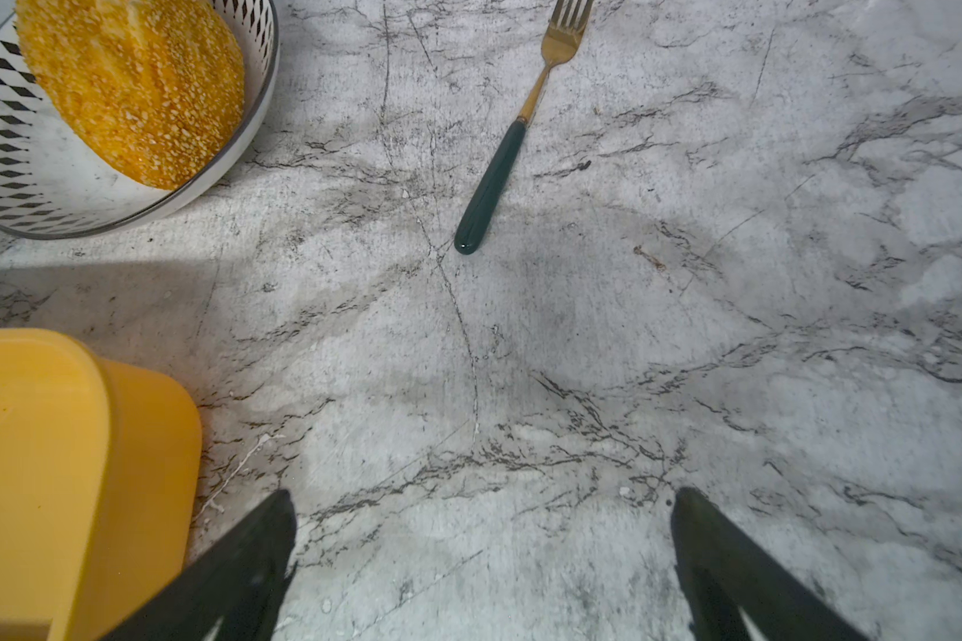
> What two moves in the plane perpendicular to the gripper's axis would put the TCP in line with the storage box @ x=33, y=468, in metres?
Left by 0.239 m, down by 0.081 m.
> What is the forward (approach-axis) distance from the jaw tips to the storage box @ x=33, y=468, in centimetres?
Approximately 8.1 cm.
